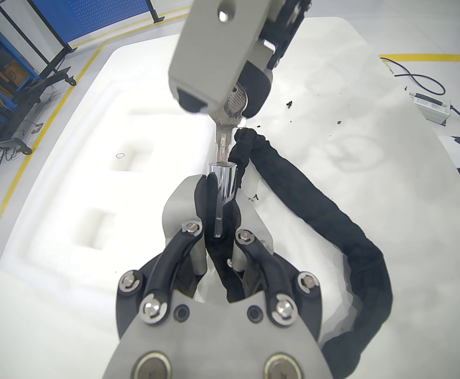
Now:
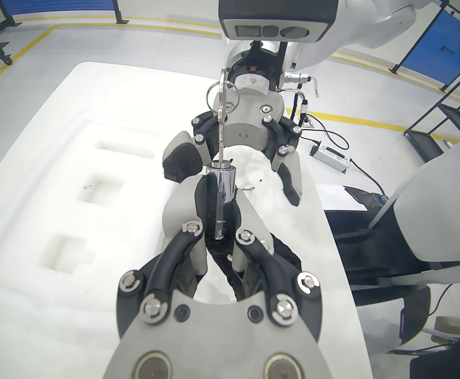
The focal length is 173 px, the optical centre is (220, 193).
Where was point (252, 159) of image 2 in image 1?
[321, 98]
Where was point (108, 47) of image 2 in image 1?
hidden
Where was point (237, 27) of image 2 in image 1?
out of view
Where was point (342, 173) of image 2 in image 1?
[441, 125]
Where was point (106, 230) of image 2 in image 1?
[138, 200]
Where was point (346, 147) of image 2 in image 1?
[442, 91]
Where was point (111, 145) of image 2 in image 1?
[144, 110]
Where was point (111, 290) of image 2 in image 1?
hidden
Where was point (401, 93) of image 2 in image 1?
out of view
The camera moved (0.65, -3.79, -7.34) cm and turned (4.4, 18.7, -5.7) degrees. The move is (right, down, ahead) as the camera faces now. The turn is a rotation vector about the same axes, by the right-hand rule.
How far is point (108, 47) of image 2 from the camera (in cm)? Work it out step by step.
In image 1: hidden, so can't triangulate
Depth ≈ 170.6 cm
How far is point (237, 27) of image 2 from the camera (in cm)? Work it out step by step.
In image 1: out of view, so can't triangulate
Depth ≈ 10.5 cm
